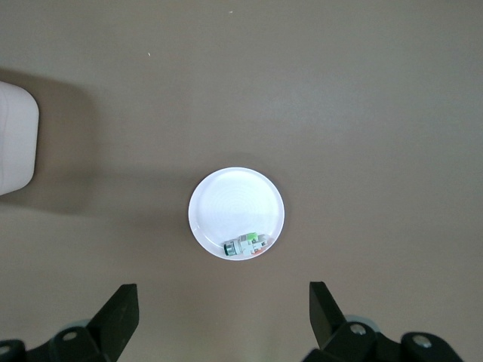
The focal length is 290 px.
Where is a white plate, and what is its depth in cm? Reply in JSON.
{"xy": [235, 203], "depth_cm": 57.1}
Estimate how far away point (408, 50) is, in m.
0.53
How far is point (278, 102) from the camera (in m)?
0.55
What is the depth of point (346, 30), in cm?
52.4
